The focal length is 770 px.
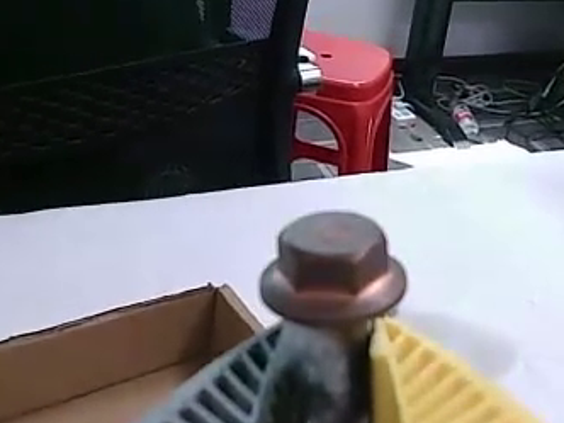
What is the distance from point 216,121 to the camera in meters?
0.866

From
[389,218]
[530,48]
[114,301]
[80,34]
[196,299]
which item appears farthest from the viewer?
[530,48]

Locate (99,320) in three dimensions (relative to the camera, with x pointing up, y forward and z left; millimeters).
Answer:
(-48, 351, 80)

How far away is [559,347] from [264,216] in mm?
204

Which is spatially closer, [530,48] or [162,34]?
[162,34]

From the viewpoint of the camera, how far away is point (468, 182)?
1.854 ft

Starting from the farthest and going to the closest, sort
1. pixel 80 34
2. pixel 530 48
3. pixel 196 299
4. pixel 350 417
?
pixel 530 48, pixel 80 34, pixel 196 299, pixel 350 417

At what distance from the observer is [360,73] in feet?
4.859

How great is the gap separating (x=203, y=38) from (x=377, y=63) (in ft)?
2.625

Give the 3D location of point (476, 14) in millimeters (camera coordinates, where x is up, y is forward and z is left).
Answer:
(591, 2233, -581)

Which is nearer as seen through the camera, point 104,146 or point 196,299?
point 196,299

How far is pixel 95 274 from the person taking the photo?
448mm

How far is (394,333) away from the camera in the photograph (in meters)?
0.121

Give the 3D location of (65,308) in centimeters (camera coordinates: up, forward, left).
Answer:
(-5.1, 42.3, 11.3)

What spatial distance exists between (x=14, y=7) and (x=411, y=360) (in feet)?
2.250

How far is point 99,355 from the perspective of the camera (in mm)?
360

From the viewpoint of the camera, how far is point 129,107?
2.660 ft

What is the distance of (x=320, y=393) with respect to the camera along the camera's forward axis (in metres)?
0.120

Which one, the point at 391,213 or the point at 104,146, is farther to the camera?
the point at 104,146

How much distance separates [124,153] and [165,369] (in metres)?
0.493

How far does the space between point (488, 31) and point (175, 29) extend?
67.50 inches

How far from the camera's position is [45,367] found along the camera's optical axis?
0.350 metres

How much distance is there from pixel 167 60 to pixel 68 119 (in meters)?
0.115
